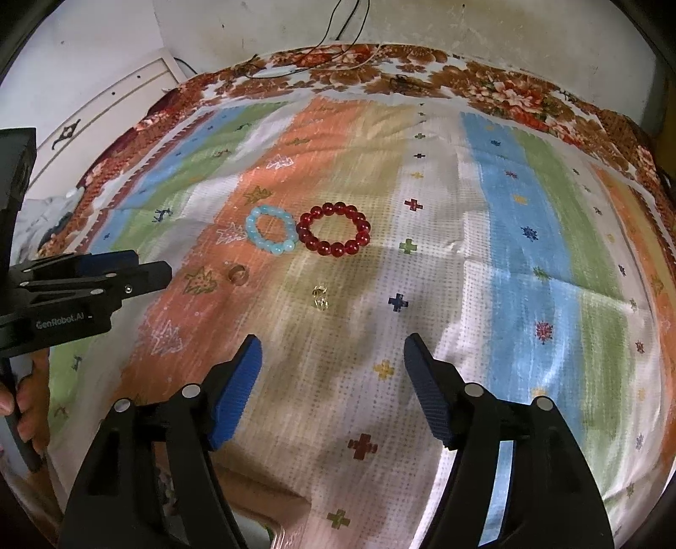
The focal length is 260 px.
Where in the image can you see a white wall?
(254, 24)

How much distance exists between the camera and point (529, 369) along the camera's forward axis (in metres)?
0.158

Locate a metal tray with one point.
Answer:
[279,536]

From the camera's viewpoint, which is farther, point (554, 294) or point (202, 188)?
point (202, 188)

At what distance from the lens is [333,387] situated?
173mm

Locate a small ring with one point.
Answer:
(237, 273)

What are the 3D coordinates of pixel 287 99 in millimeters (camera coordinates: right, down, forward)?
(-116, -413, 497)

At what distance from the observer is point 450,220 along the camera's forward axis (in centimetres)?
24.2

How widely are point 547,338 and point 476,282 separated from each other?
0.088 meters

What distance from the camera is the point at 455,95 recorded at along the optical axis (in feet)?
1.509

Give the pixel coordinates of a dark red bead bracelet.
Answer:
(334, 235)

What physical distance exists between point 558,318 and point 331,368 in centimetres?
21.2

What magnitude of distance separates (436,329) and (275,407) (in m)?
0.133

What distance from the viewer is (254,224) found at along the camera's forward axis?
273 millimetres

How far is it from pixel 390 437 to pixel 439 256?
156 mm

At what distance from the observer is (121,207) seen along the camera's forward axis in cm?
34.7

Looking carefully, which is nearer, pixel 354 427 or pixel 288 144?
pixel 354 427

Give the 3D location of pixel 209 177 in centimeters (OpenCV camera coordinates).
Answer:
(-19.6, -15.3, 34.6)

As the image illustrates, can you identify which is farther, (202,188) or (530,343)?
(202,188)

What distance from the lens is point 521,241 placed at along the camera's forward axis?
22.1 cm

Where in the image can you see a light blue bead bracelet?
(270, 235)

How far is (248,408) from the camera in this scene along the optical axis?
16.7cm
